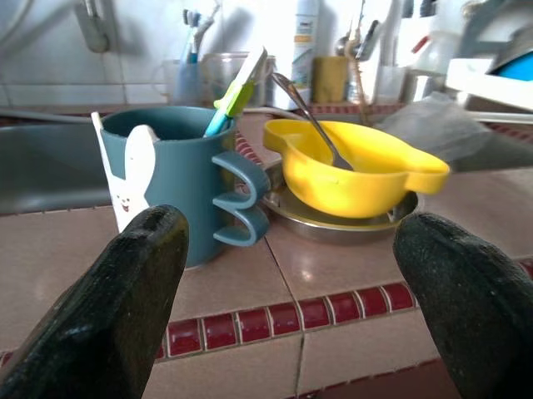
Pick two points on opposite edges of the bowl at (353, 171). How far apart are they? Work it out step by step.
Real size ~ 11.7 cm
Edges: (282, 159), (441, 186)
Apparent size = sqrt((441 - 282)**2 + (186 - 159)**2) = 161 px
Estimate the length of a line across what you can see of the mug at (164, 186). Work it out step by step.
Real size ~ 8.9 cm
Edges: (112, 197), (260, 168)
Apparent size = sqrt((260 - 112)**2 + (197 - 168)**2) = 151 px
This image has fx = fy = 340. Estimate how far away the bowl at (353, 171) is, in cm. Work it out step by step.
Depth = focal length * real size / apparent size = 340 * 11.7 / 161 = 24.7 cm
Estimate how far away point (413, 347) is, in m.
0.234
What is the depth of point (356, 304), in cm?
20.7
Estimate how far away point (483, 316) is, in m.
0.064
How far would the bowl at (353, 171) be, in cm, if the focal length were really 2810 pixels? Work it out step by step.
Depth = focal length * real size / apparent size = 2810 * 11.7 / 161 = 204.2 cm
